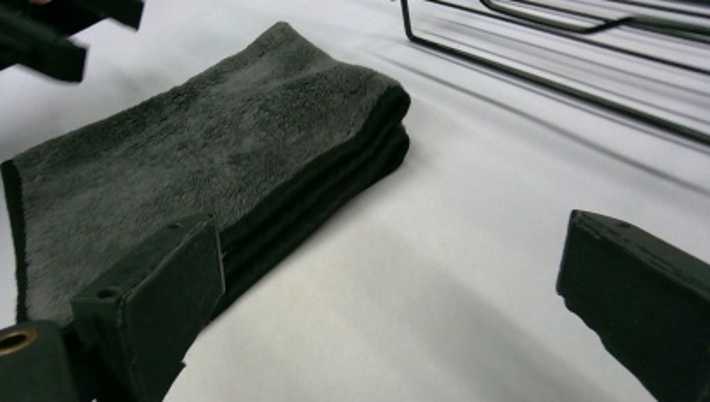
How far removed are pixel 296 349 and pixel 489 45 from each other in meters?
0.214

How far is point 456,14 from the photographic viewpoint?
0.269 metres

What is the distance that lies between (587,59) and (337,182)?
16.2 cm

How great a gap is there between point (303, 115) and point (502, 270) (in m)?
0.123

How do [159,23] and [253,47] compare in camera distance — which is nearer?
[253,47]

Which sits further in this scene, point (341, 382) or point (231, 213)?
point (231, 213)

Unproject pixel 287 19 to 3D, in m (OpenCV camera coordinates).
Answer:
(-0.058, -0.157, 0.322)

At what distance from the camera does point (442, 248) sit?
16.0cm

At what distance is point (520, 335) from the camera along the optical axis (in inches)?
5.24

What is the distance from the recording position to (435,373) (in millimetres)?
131

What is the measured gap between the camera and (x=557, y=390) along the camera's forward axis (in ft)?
0.396

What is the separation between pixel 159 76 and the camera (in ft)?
1.018

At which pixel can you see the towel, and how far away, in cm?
(205,157), 20.2 cm

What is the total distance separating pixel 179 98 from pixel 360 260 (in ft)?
0.547

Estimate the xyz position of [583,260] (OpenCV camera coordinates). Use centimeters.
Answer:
(5.1, 1.3, 8.3)

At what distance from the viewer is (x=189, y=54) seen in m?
0.323

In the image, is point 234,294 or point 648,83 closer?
point 234,294

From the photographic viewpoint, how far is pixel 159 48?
342 mm
